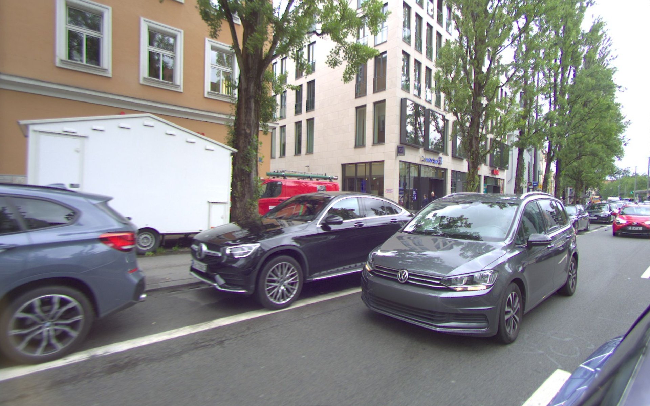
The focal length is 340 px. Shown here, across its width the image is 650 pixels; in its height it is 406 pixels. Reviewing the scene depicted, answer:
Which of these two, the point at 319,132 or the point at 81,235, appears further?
the point at 319,132

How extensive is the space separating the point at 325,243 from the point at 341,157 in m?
23.2

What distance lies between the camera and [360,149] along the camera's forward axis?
86.0ft

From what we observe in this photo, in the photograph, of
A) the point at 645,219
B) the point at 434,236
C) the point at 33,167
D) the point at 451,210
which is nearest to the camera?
the point at 434,236

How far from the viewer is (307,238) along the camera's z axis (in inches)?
191

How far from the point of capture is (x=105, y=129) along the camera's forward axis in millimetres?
7118

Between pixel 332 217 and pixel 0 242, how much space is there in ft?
12.3

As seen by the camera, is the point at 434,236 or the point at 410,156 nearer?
the point at 434,236

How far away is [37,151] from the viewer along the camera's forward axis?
6449mm

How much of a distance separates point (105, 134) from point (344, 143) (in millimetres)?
21761

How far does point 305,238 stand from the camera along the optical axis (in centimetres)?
478

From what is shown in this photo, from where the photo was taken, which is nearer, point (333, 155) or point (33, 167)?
point (33, 167)

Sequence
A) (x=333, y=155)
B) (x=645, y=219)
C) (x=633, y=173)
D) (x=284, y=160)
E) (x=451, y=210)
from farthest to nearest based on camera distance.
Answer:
(x=633, y=173) → (x=284, y=160) → (x=333, y=155) → (x=645, y=219) → (x=451, y=210)

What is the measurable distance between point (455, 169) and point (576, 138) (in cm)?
1577

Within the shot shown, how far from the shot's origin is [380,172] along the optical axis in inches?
1474

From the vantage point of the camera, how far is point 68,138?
6.75 m

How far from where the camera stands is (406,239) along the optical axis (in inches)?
178

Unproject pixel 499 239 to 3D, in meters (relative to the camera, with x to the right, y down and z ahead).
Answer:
(2.05, 0.45, 3.86)

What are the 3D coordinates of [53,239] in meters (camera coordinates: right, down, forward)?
(-2.48, 0.36, 3.12)

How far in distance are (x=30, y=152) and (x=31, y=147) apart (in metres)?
0.11

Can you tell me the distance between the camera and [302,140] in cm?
3203

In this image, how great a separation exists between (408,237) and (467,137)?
57.4 ft

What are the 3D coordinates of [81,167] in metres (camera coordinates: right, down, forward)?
(-4.89, -0.63, 6.86)
